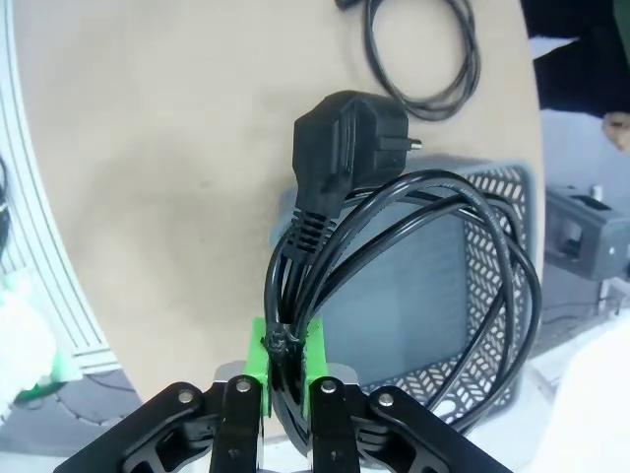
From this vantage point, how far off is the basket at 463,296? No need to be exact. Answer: around 0.43 meters
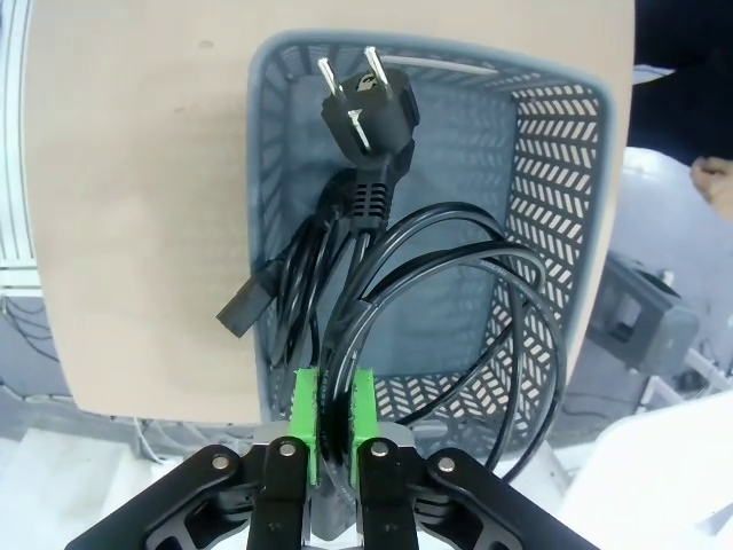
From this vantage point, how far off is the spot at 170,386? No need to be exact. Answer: around 0.39 meters
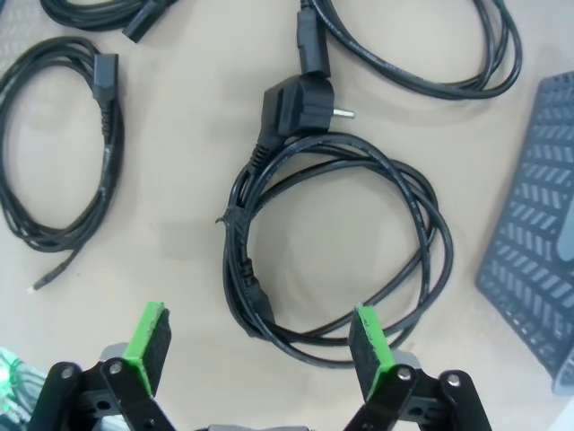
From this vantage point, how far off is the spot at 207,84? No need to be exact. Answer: around 0.20 meters
